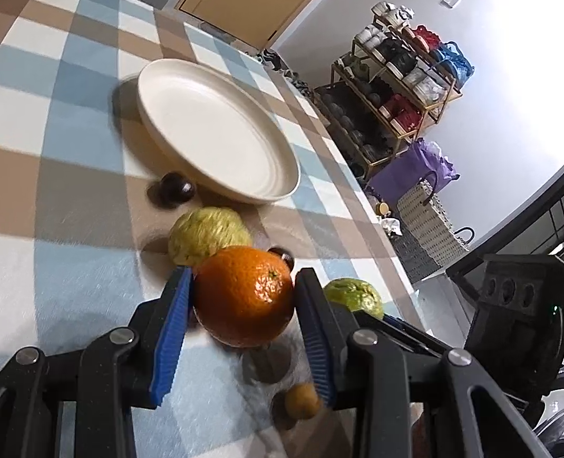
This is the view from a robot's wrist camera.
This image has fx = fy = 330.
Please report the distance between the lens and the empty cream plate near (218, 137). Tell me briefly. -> Maybe 32.6 cm.
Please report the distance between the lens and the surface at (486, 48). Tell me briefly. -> Maybe 143.5 cm.
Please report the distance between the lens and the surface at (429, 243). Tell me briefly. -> Maybe 117.8 cm.
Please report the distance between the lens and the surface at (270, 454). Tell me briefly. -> Maybe 17.0 cm.
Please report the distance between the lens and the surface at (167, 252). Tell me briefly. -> Maybe 20.7 cm.
